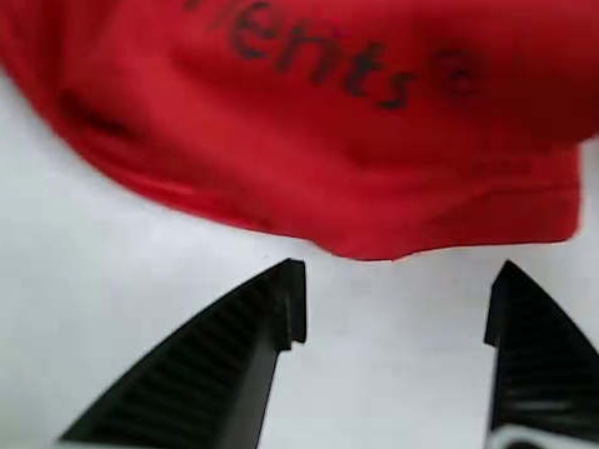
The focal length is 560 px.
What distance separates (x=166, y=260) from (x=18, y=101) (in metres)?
0.066

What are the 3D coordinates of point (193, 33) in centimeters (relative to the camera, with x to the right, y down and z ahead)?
(-2.9, -5.3, 15.6)

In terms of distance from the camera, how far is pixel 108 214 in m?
0.187

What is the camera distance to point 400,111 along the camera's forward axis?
0.164 meters

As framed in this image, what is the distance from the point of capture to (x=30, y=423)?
23.8 cm

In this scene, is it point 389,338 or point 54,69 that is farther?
point 389,338

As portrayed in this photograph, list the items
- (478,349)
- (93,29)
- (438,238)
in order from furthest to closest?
(478,349) → (438,238) → (93,29)

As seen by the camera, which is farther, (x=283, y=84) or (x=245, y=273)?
(x=245, y=273)

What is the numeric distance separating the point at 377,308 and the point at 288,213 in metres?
0.051

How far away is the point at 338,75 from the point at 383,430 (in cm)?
14.9

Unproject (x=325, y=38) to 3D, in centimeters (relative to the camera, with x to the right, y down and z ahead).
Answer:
(0.7, -5.2, 15.4)

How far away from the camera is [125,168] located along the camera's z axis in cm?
17.8

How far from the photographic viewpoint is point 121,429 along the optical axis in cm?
8.5

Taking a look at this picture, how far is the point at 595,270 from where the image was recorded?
0.190 metres

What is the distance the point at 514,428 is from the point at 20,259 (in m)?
0.172

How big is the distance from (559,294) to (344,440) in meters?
0.106

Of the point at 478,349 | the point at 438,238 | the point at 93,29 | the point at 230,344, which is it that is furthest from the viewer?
the point at 478,349

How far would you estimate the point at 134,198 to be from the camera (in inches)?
7.23

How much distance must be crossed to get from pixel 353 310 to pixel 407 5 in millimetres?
106

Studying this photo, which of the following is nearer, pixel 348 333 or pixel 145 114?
pixel 145 114

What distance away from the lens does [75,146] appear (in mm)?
175

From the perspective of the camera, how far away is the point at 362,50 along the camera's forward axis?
156 millimetres

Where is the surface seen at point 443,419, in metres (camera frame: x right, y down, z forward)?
(0.058, 0.079, 0.230)
